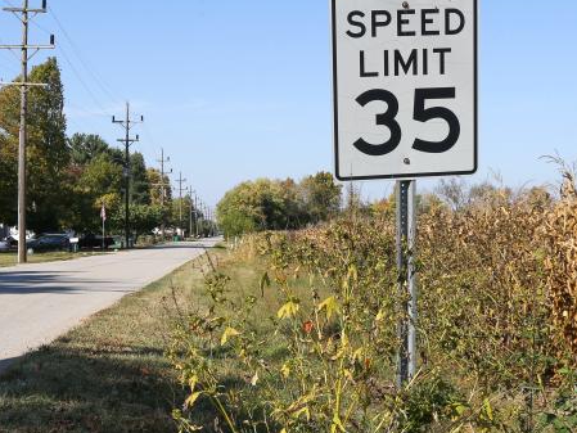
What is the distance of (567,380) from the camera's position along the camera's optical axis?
5.76 m

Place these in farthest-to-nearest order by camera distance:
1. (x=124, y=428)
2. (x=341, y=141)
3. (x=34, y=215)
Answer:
(x=34, y=215) → (x=124, y=428) → (x=341, y=141)

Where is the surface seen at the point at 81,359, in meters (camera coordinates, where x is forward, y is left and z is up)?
(10.15, 2.29, -1.58)

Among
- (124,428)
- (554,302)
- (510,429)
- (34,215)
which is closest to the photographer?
(510,429)

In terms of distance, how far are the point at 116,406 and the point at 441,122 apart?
164 inches

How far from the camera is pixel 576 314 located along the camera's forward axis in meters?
8.52

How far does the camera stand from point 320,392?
4.17m

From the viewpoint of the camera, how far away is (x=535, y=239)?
949cm

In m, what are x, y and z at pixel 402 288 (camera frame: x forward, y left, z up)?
(4.49, -0.53, -0.34)

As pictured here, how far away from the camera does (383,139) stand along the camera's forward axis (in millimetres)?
4654

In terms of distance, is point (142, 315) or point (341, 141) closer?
point (341, 141)

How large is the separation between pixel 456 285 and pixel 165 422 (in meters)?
2.87

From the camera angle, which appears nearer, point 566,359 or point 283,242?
point 283,242

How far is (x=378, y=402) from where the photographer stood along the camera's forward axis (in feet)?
16.4

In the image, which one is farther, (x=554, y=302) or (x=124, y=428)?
(x=554, y=302)

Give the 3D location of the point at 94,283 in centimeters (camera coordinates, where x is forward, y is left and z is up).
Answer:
(2523, 533, -185)

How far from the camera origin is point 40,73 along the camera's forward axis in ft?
217

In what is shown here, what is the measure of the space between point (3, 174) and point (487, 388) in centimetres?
5577

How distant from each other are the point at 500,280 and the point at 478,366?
5.83 ft

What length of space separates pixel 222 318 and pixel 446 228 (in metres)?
8.01

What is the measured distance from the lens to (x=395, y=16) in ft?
15.4

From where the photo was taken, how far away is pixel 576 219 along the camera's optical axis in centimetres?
879

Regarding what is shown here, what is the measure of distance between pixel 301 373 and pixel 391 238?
19.3 feet
